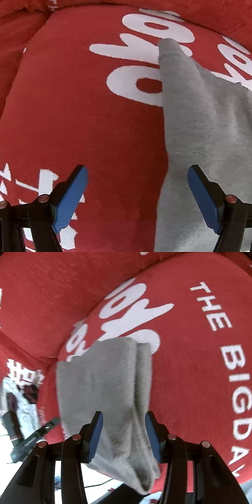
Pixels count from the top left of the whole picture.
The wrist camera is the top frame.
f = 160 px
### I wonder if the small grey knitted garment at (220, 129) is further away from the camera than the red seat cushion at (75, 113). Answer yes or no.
no

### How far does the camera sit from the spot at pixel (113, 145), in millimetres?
Its depth is about 190 mm.

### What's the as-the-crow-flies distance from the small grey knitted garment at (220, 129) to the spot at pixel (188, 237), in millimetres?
Roughly 125 mm in a straight line.

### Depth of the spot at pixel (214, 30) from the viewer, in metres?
It's about 0.273 m away.

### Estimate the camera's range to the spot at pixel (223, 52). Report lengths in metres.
I'd say 0.265 m.

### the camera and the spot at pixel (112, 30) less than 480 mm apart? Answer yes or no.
yes

